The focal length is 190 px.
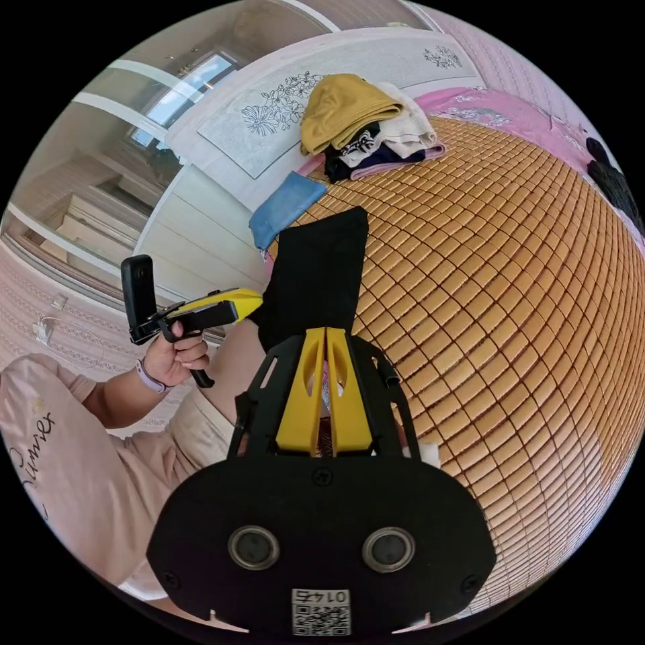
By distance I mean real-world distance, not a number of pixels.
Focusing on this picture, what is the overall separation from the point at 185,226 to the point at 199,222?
0.082 metres

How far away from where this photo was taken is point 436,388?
0.189 meters

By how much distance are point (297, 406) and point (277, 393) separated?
0.41 inches

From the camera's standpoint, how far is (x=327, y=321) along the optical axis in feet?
0.994

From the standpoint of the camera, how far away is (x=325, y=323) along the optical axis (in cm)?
30.5

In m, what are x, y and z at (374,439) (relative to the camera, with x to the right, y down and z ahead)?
(0.019, 0.040, 0.059)

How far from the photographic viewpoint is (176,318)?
0.167 meters

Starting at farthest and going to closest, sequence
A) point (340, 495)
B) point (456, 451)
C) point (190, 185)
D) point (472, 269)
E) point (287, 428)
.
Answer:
1. point (190, 185)
2. point (472, 269)
3. point (456, 451)
4. point (287, 428)
5. point (340, 495)

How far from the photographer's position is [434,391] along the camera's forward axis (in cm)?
18.9

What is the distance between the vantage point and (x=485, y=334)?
173 millimetres

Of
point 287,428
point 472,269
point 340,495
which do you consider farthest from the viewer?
point 472,269

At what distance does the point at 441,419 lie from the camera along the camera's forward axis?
0.173 m

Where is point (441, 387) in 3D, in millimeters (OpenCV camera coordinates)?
(138, 68, 186)

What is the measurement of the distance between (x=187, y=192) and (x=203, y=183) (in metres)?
0.095

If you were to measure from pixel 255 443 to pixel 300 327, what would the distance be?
0.278m

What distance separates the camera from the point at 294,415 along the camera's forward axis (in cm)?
6.7

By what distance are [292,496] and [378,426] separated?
38 millimetres

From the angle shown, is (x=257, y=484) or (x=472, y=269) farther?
(x=472, y=269)

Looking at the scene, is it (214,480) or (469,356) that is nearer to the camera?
(214,480)

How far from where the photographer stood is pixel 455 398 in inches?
6.80

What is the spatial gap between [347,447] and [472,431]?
0.197 m

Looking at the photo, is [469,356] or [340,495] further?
[469,356]

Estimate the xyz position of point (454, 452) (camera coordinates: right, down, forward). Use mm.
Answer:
(148, 138, 151)
